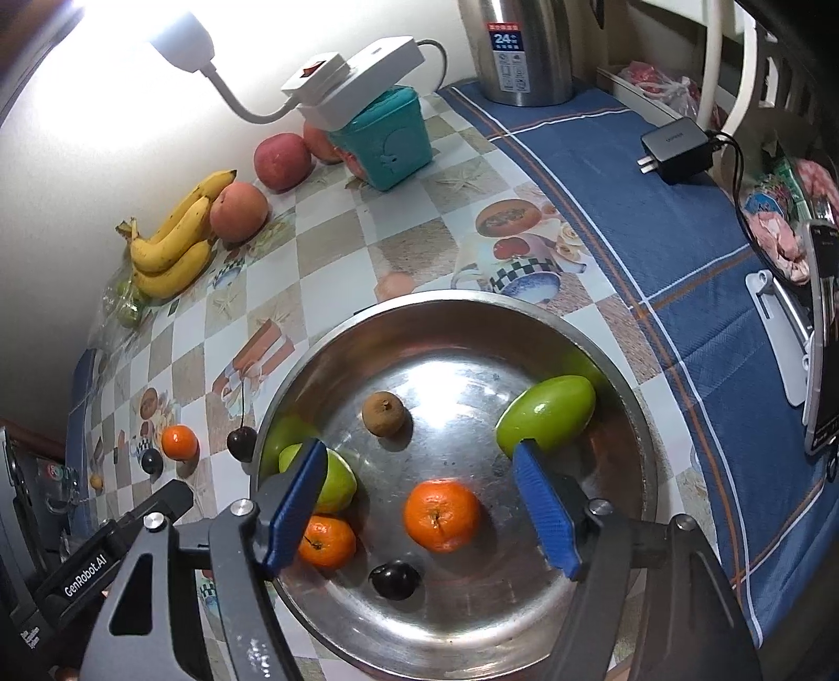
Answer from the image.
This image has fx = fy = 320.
the round green fruit at 551,412 distance to camera (centimetres) = 14
the brown kiwi at 383,412 z-depth (centimetres) = 18
the teal box depth (from camera) (centimetres) = 23
